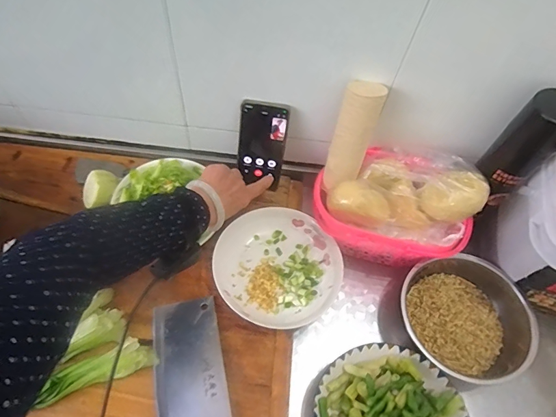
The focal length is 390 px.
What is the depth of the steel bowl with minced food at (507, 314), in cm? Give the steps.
Edge pixels: (401, 317), (536, 318)
Physical span ≈ 20.1 cm
Span in pixels = √((536 − 401)² + (318 − 317)²) = 135 px
Depth = focal length × physical span / span in pixels = 390 × 20.1 / 135 = 58.1 cm
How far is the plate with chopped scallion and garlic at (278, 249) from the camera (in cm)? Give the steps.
Edge pixels: (211, 268), (343, 268)
Physical span ≈ 20.5 cm
Span in pixels = 343 − 211 = 132 px
Depth = focal length × physical span / span in pixels = 390 × 20.5 / 132 = 60.6 cm
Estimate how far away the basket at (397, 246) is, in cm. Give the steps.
Edge pixels: (315, 217), (473, 218)
Physical span ≈ 24.3 cm
Span in pixels = √((473 − 315)² + (218 − 217)²) = 158 px
Depth = focal length × physical span / span in pixels = 390 × 24.3 / 158 = 60.0 cm
